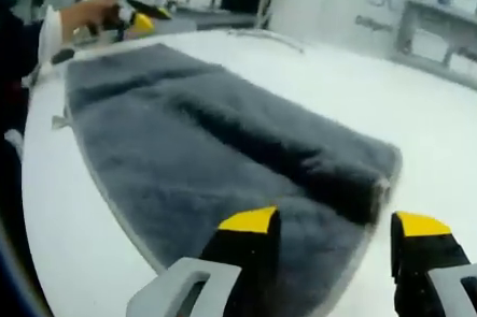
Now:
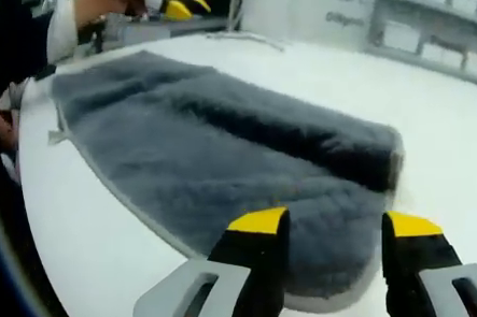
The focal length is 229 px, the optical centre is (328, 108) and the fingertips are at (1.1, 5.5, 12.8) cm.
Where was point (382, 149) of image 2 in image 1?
[366, 177]
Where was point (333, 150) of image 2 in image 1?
[312, 171]
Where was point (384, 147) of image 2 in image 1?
[369, 175]
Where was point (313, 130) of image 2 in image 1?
[296, 146]
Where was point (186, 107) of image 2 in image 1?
[181, 107]
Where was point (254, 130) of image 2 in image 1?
[238, 138]
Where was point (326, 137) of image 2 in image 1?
[308, 154]
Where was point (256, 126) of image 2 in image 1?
[240, 134]
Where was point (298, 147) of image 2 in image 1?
[279, 162]
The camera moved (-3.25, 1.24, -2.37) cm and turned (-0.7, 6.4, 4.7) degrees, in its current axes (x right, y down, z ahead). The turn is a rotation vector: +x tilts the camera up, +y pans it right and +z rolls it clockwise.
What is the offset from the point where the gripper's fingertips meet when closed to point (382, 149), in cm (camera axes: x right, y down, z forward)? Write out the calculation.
In image 1: (366, 177)
Lens distortion: small
Without the rotation = (366, 177) rotated by (0.7, -6.4, -4.7) degrees = (345, 171)
Parallax in x = 345 - 382 = -37 px
Pixels from centre = 345 - 328 = 17 px
Depth = (focal length × move right - pixels from centre × move ahead) / parallax = (229 × (-3.25) - 17 × (-2.37)) / (-37) = (-744.25 - (-40.29)) / (-37) = -703.96 / (-37) = 19.0 cm
Right of the camera ≈ 4.7 cm
Down from the camera ≈ 3.5 cm
From the fingertips = (right, down, depth) - fingertips = (4.7, 3.5, 19.0) - (1.1, 5.5, 12.8) = (3.6, -2.0, 6.2) cm
If I closed now, would that point be between the fingertips? no
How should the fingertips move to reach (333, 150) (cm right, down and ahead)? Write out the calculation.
In image 1: (312, 171)
Lens distortion: small
Without the rotation = (312, 171) rotated by (0.7, -6.4, -4.7) degrees = (291, 171)
Parallax in x = 291 - 333 = -42 px
Pixels from centre = 291 - 328 = -37 px
Depth = (focal length × move right - pixels from centre × move ahead) / parallax = (229 × (-3.25) - (-37) × (-2.37)) / (-42) = (-744.25 - 87.69) / (-42) = -831.94 / (-42) = 19.8 cm
Right of the camera = (x - centre x) × depth / focal length = (333 - 328) × 19.8 / 229 = 0.4 cm
Down from the camera = (y - centre y) × depth / focal length = (150 - 108) × 19.8 / 229 = 3.6 cm
From the fingertips = (right, down, depth) - fingertips = (0.4, 3.6, 19.8) - (1.1, 5.5, 12.8) = (-0.7, -1.9, 7.0) cm
If I closed now, would that point be between the fingertips? no
